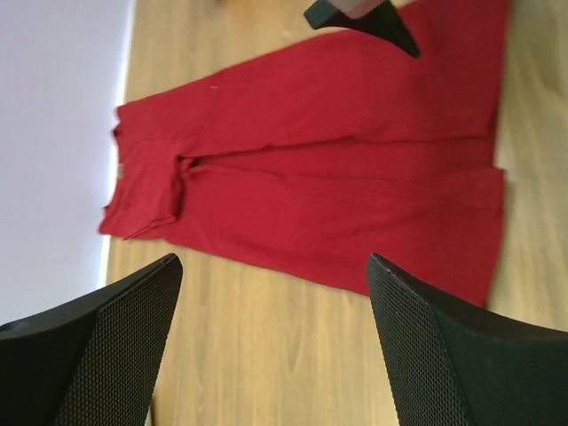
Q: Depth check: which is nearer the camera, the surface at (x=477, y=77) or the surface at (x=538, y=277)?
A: The surface at (x=538, y=277).
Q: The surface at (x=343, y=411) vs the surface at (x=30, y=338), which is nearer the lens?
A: The surface at (x=30, y=338).
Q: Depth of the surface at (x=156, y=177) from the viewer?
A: ~55.3 centimetres.
